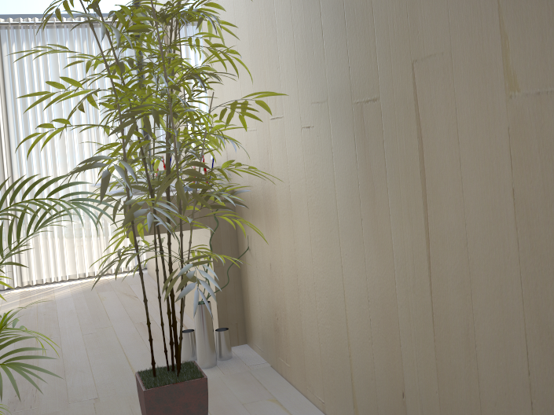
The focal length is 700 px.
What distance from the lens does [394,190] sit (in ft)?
6.15

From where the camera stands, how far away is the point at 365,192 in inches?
80.5

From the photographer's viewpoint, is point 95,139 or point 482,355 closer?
point 482,355

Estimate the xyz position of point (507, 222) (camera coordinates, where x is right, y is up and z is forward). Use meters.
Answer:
(0.48, -0.03, 1.42)

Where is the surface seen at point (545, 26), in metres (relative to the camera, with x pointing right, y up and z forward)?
(0.49, 0.33, 1.23)

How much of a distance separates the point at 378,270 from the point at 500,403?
23.1 inches

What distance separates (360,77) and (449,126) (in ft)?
1.56

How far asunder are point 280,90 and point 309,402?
1.19m

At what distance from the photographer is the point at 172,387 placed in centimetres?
226

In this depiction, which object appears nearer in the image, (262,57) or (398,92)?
(398,92)

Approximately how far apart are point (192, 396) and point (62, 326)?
225 cm

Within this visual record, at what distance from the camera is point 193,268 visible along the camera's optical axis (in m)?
3.94

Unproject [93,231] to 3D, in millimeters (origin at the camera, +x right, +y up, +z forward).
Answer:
(-1479, -186, 5748)

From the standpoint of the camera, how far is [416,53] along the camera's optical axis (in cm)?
167

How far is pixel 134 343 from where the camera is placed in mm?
3772

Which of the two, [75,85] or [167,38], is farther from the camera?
[167,38]

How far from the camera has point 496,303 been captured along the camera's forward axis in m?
1.50

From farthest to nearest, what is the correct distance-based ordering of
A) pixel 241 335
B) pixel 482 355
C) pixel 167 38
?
pixel 167 38, pixel 241 335, pixel 482 355

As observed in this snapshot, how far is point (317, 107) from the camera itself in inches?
91.5

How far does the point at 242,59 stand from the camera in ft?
10.1

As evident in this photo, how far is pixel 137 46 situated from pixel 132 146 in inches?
12.4

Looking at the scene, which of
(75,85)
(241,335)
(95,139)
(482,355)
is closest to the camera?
(482,355)

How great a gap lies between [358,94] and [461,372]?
2.69ft
